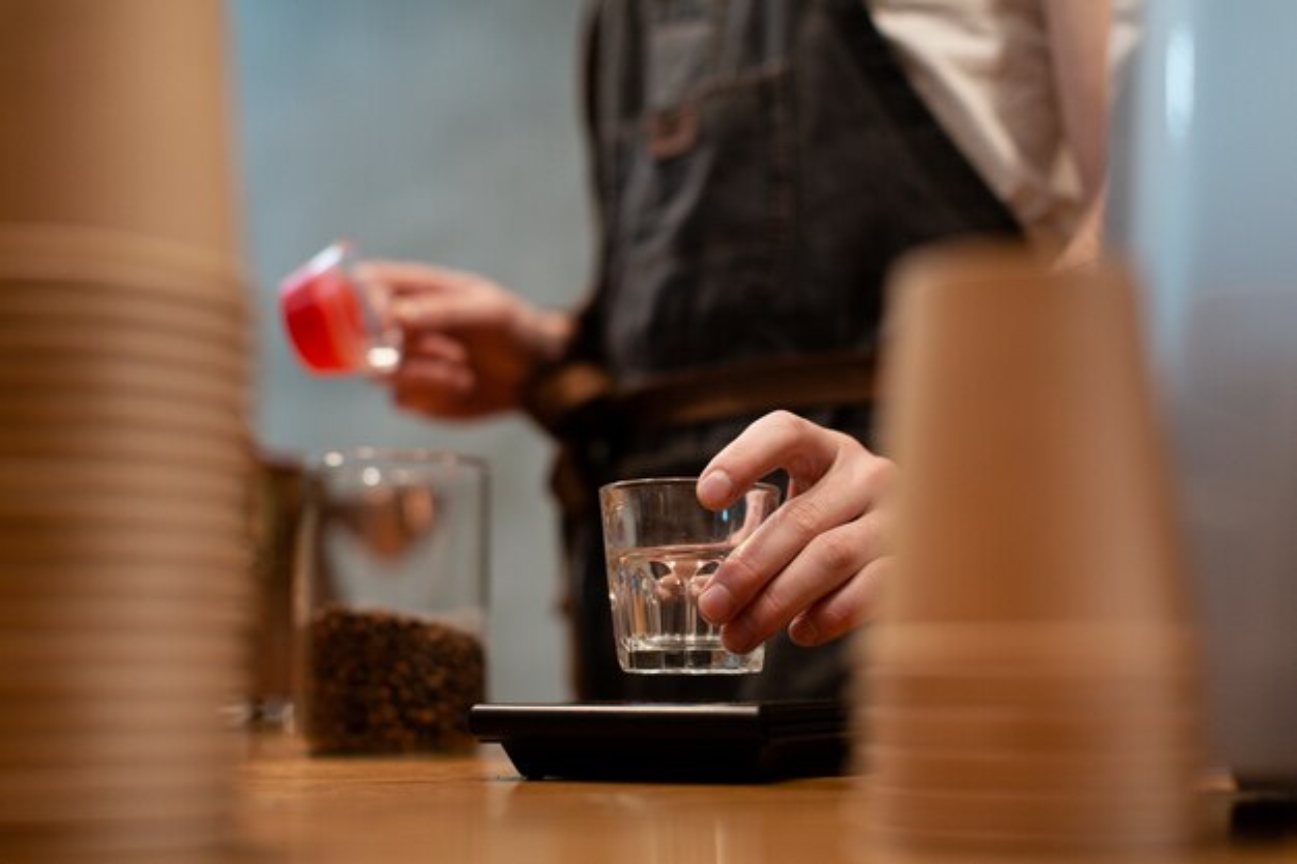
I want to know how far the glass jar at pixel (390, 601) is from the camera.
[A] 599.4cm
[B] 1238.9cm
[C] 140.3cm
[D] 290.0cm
[C] 140.3cm
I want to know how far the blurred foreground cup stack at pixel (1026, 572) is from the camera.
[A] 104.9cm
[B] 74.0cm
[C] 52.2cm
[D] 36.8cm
[B] 74.0cm
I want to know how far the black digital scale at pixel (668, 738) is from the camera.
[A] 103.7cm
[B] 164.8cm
[A] 103.7cm
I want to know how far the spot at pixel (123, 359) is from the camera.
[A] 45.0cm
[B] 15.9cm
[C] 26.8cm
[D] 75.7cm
[D] 75.7cm
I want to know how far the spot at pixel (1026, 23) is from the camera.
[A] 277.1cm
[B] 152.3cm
[B] 152.3cm
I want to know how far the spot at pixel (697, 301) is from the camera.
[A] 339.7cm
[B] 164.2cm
[B] 164.2cm
